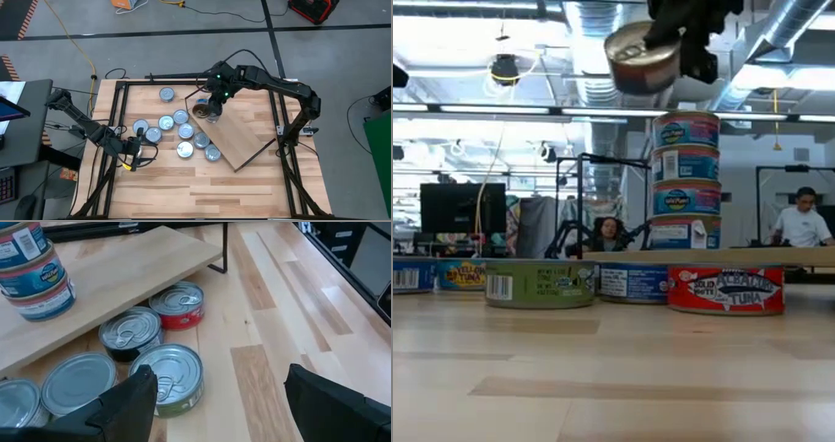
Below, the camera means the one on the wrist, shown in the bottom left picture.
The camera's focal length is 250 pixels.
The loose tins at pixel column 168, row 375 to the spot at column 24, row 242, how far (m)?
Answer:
About 0.224 m
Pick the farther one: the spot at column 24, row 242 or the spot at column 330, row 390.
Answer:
The spot at column 24, row 242
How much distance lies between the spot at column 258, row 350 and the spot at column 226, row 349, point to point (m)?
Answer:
About 0.044 m
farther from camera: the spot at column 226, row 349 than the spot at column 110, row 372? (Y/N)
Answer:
Y
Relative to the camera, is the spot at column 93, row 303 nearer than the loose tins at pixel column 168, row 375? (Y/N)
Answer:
N
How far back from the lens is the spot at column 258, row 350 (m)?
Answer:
About 0.342 m
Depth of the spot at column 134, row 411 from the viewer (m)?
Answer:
About 0.077 m
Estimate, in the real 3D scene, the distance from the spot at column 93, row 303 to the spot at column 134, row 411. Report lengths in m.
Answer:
About 0.336 m
